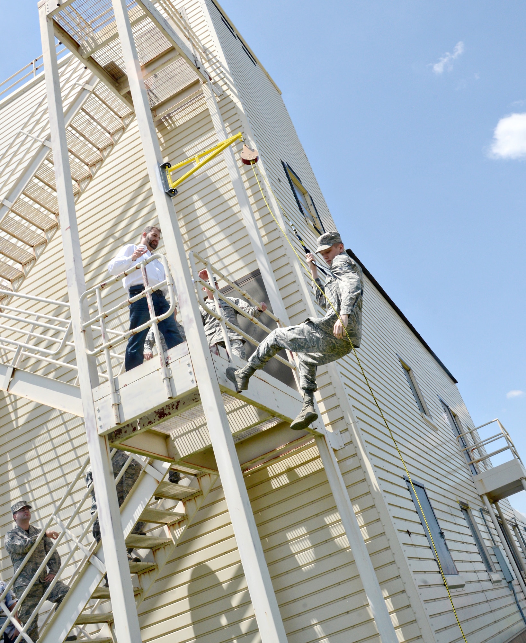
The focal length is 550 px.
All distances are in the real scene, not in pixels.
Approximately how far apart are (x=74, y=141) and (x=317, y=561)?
26.1ft

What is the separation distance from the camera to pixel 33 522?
29.0 ft

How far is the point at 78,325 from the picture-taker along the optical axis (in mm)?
5629

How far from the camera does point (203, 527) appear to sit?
23.7 feet

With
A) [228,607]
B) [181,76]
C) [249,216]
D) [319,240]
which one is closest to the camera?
[319,240]

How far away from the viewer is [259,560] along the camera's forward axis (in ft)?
14.2

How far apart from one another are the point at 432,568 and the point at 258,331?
4054 millimetres

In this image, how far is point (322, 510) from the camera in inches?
264

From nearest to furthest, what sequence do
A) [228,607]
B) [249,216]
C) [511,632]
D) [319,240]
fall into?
1. [319,240]
2. [228,607]
3. [249,216]
4. [511,632]

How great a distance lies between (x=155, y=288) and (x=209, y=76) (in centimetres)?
634

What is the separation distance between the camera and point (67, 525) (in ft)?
20.2

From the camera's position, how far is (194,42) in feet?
32.8

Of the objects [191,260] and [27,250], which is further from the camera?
[27,250]

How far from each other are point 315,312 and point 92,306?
4213mm

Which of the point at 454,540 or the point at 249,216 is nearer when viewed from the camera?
the point at 249,216

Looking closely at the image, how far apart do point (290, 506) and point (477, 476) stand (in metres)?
11.4

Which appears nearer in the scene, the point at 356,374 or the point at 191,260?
the point at 191,260

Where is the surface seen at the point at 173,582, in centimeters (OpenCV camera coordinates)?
(-117, 341, 718)

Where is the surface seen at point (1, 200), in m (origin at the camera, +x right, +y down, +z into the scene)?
(-4.23, -1.96, 8.88)

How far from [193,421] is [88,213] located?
6.01 m

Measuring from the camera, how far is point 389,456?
831cm

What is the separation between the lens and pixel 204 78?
9609 mm

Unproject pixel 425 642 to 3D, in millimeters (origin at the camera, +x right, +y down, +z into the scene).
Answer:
(1809, 3559, 6098)
